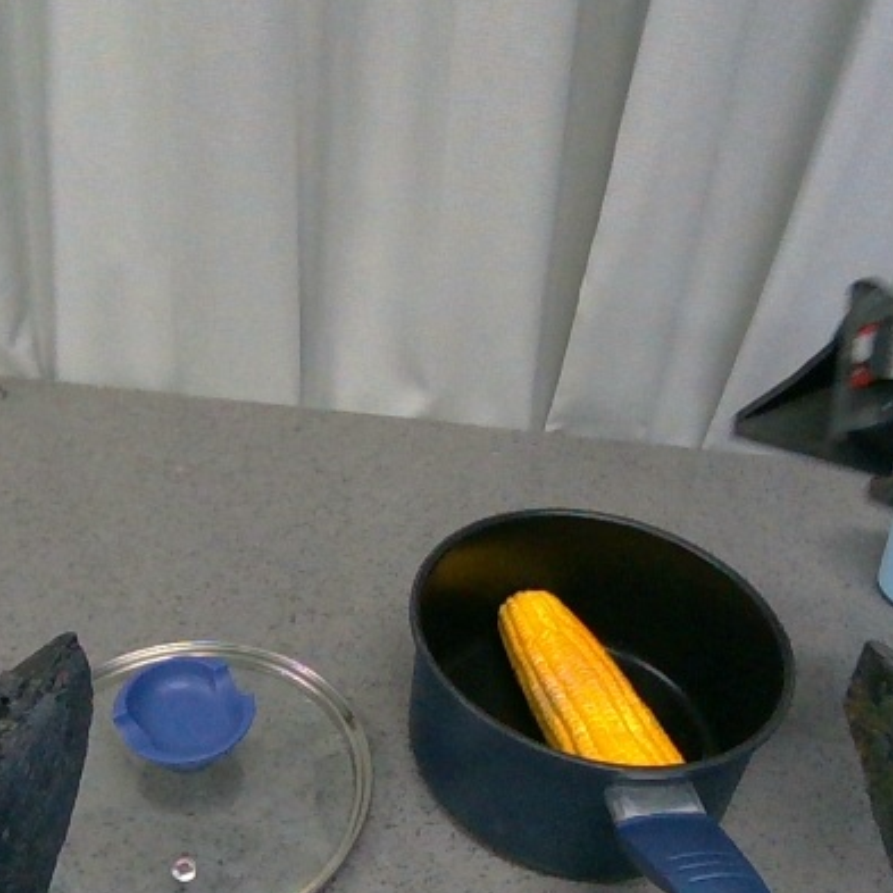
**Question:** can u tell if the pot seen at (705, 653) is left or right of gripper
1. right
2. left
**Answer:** 1.

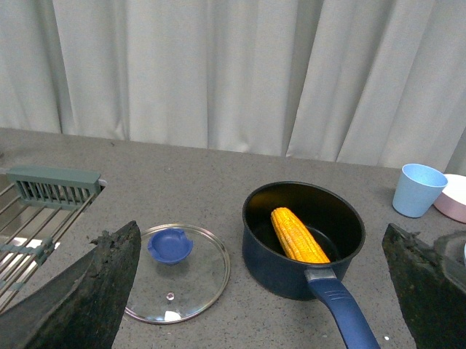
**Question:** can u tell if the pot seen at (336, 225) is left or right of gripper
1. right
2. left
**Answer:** 1.

